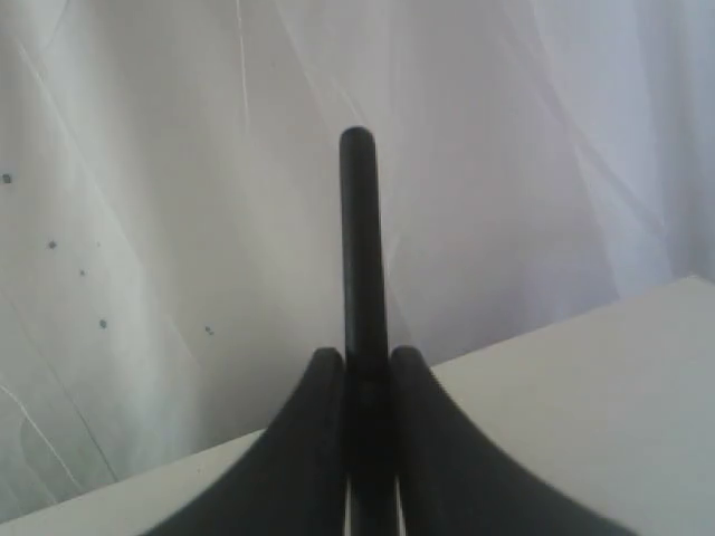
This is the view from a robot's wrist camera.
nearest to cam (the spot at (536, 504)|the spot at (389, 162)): the spot at (536, 504)
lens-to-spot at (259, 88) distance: 0.561 m
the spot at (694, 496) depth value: 0.360 m
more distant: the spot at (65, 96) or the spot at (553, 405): the spot at (65, 96)
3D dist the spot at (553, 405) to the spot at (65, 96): 0.546 m
